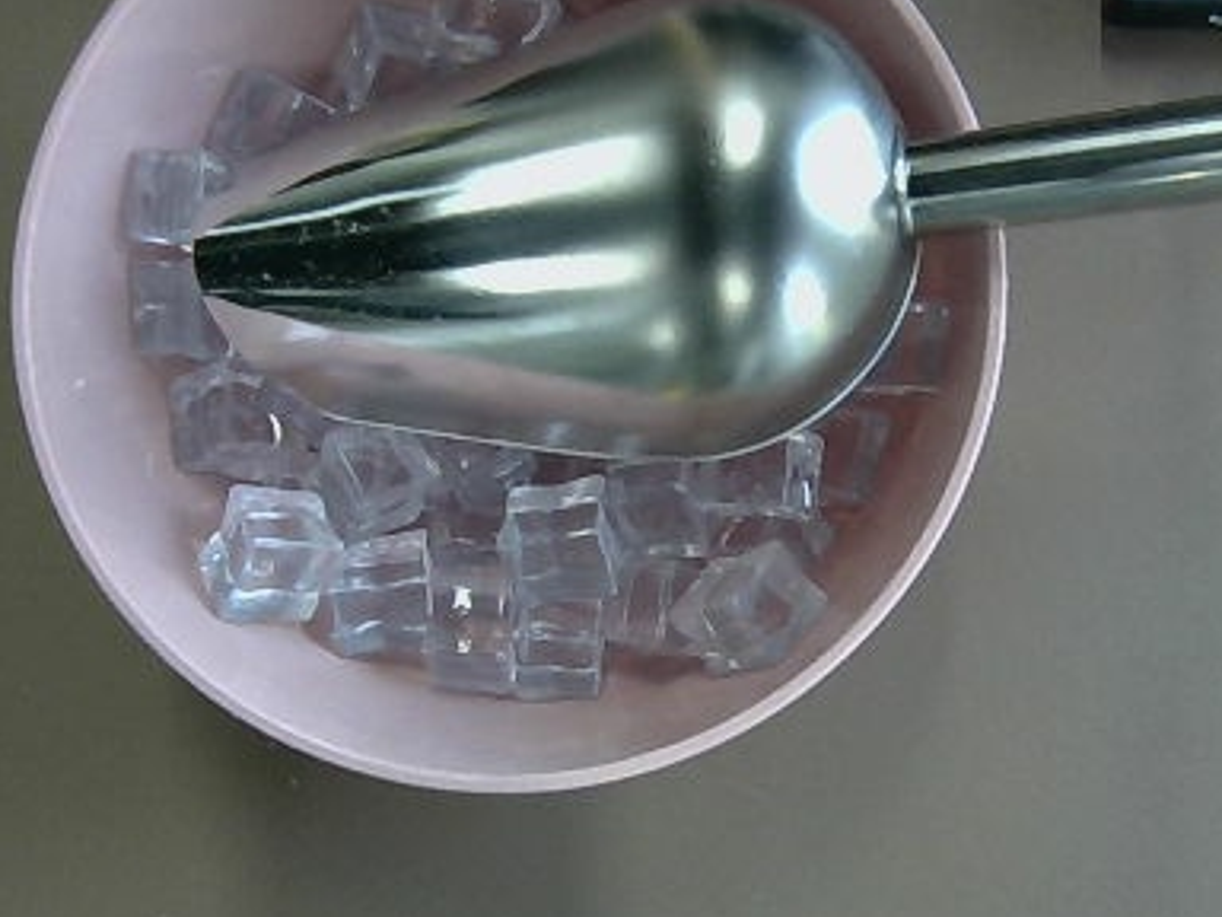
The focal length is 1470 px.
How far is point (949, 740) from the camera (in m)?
0.386
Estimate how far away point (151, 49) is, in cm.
31.0
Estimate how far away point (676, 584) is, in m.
0.330
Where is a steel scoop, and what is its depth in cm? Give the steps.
Position in the image: (631, 237)
Edge pixels: (751, 2), (887, 339)
Apparent span = √((887 - 751)² + (339 - 2)²) = 363 px
True span ≈ 7.0 cm
Distance from the camera = focal length × true span / apparent span = 1470 × 7.0 / 363 = 28.3 cm
